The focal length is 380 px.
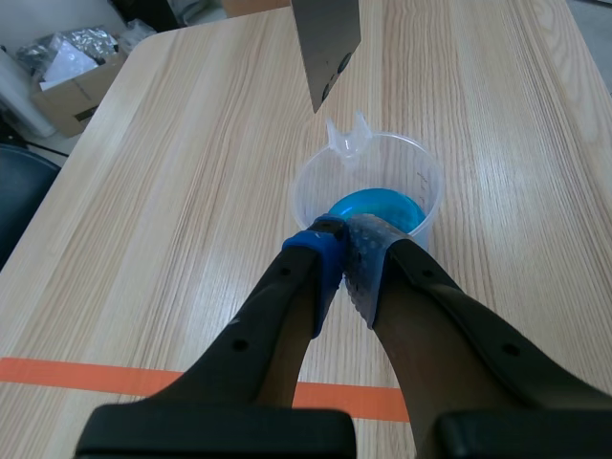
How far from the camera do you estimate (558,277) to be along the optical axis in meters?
0.259

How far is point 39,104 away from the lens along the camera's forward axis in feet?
6.574

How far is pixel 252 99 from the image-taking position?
45.7cm

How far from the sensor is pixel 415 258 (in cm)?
9.8

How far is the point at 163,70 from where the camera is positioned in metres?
0.552

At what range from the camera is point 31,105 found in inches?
81.24

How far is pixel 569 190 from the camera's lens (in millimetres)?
293

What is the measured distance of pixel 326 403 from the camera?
25.0 centimetres

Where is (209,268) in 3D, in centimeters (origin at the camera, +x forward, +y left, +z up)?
(33.5, 8.8, -2.8)

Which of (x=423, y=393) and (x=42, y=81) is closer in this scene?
(x=423, y=393)

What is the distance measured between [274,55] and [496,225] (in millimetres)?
366

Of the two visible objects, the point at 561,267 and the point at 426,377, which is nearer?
the point at 426,377

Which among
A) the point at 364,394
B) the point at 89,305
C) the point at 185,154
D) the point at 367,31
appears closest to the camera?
the point at 364,394

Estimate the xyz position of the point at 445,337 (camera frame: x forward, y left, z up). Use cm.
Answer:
(7.9, -2.9, -2.1)

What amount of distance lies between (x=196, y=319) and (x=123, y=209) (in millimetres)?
174

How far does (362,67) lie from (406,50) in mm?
55

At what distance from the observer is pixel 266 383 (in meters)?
0.065

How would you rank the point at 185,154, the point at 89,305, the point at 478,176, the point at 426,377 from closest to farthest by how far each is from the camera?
the point at 426,377, the point at 478,176, the point at 89,305, the point at 185,154

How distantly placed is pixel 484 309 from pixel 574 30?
457mm

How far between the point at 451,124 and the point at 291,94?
19.0 centimetres

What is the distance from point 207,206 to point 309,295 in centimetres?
30.1

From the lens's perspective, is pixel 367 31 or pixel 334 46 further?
pixel 367 31

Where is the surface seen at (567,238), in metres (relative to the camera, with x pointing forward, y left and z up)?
(0.272, -0.189, -0.002)
